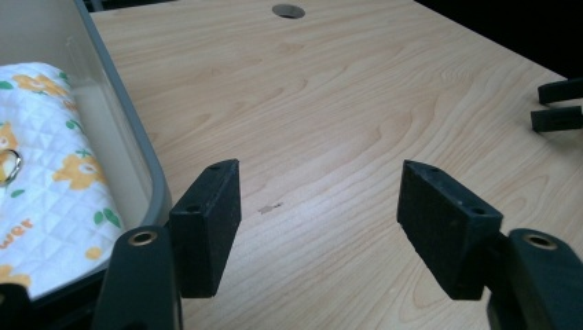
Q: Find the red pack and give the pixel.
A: I can't find the red pack in this picture.
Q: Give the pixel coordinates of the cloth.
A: column 48, row 186
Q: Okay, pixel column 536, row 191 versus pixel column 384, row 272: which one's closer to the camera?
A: pixel column 384, row 272
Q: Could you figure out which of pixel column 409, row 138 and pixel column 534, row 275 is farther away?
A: pixel column 409, row 138
